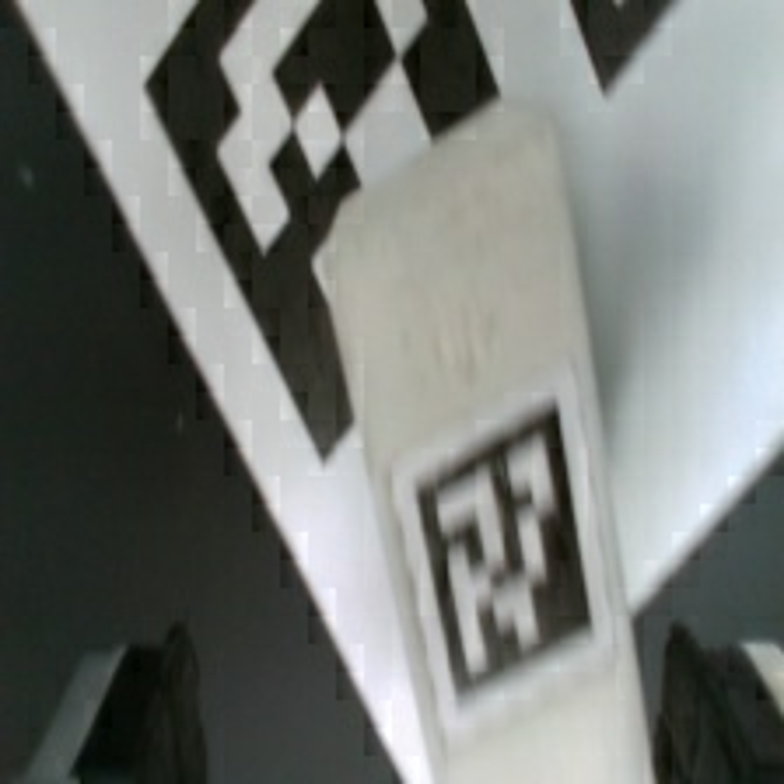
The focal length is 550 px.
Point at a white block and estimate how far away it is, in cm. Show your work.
Location: (453, 281)
Edges: (371, 479), (595, 439)
Size in the image = sqrt((595 - 371)^2 + (479 - 439)^2) = 228 px
Real size ≈ 3.1 cm
Depth = focal length * real size / size in the image = 550 * 3.1 / 228 = 7.5 cm
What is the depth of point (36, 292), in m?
0.101
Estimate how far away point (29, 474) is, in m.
0.106
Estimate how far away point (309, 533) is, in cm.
10.9
